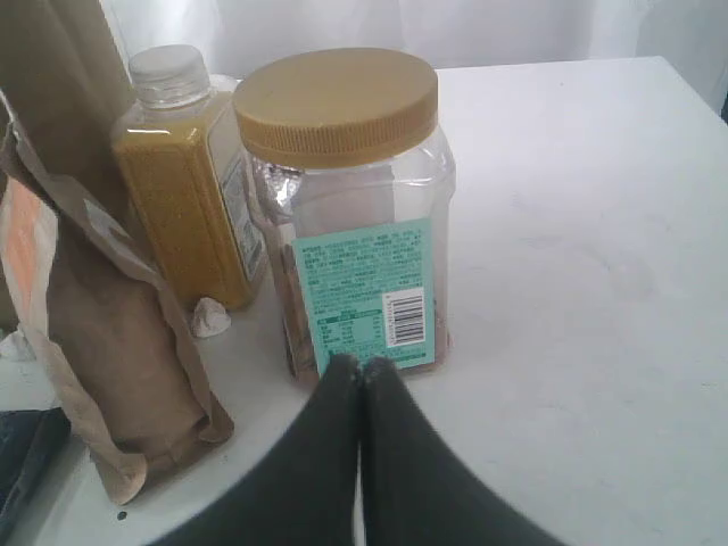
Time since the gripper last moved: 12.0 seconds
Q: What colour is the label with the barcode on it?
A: The label with the barcode is teal green.
Q: please estimate depth for the upright big gold-lidded jar at (348, 195)
Report lengths in inches.
A: 9.5
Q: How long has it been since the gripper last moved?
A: 12.0 seconds
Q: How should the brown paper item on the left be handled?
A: Grip it gently, because paper can crumple or tear easily.
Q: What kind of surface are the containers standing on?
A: They are standing on a plain, flat white surface.
